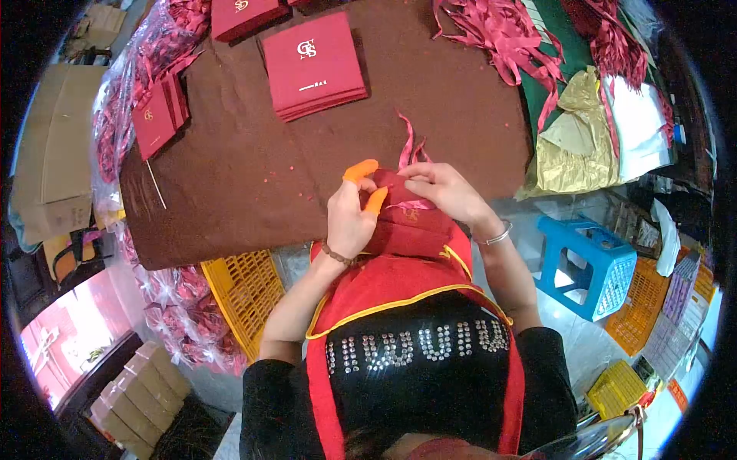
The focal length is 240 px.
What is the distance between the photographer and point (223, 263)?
25.67 inches

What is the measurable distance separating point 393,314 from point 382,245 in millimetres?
158

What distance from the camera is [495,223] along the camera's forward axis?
0.27m

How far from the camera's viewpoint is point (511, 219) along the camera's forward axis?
867mm

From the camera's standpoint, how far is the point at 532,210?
0.86m

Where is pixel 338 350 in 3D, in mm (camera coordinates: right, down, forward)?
(-27, 102, 187)

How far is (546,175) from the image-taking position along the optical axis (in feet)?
1.08

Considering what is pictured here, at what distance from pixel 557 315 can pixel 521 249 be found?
60.7cm

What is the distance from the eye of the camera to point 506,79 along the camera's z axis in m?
0.29

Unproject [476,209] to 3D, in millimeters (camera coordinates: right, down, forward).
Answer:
(131, -29, 266)

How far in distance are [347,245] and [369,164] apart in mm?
103

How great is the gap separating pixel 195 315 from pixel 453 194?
28.04 inches

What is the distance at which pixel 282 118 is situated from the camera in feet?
1.07

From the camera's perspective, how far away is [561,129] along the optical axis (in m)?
0.29

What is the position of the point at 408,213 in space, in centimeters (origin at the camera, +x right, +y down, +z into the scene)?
(5.8, -2.9, 34.4)

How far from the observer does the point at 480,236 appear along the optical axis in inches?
11.19

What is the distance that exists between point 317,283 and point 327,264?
0.102ft
